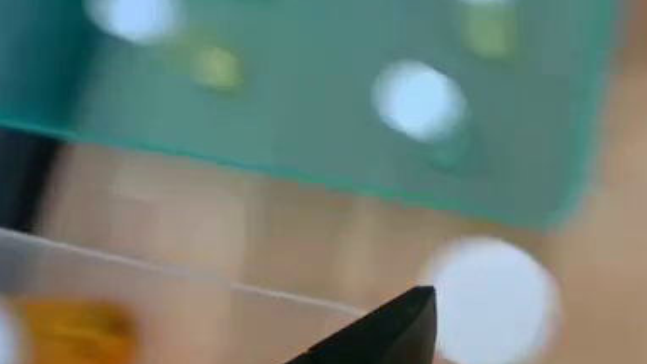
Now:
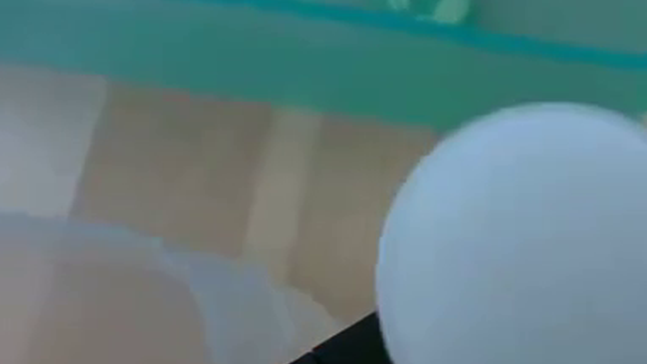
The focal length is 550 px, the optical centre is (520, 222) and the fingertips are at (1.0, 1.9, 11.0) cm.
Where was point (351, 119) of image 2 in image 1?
[404, 206]
